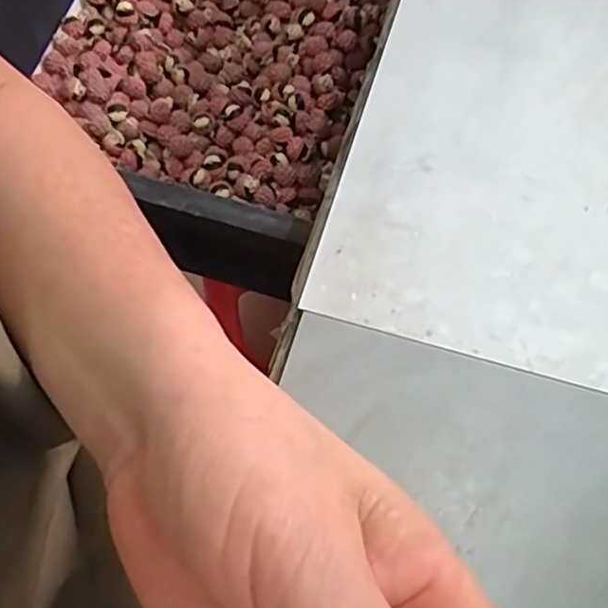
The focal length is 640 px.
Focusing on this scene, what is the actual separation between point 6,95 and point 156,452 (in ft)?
0.639

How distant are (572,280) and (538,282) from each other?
1.3 centimetres

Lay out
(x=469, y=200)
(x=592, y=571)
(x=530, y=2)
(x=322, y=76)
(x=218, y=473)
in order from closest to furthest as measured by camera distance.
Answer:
(x=218, y=473) → (x=592, y=571) → (x=469, y=200) → (x=530, y=2) → (x=322, y=76)

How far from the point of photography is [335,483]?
15.1 centimetres

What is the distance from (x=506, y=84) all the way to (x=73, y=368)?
0.667 ft

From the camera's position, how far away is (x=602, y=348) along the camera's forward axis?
218 millimetres

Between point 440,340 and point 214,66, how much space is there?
49.9 cm

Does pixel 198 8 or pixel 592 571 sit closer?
pixel 592 571

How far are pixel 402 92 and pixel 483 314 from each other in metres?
0.105

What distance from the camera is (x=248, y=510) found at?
13.8cm

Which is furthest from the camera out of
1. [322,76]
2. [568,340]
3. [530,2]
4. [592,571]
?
[322,76]

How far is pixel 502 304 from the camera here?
0.225 meters

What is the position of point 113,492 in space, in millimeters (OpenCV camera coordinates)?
(-51, 50, 175)

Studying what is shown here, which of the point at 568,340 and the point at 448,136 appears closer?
the point at 568,340

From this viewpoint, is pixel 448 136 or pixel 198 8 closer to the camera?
pixel 448 136

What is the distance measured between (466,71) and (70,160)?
0.549ft

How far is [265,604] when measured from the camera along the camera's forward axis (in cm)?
13.2

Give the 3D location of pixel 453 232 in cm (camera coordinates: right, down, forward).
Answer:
(5.6, -2.7, 23.8)

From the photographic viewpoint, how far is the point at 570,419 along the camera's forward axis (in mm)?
209

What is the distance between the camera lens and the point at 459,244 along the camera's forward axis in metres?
0.235

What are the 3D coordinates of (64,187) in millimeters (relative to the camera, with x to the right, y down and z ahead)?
(-89, -44, 242)

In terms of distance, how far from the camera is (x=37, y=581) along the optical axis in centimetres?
25.4

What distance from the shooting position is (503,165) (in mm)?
249
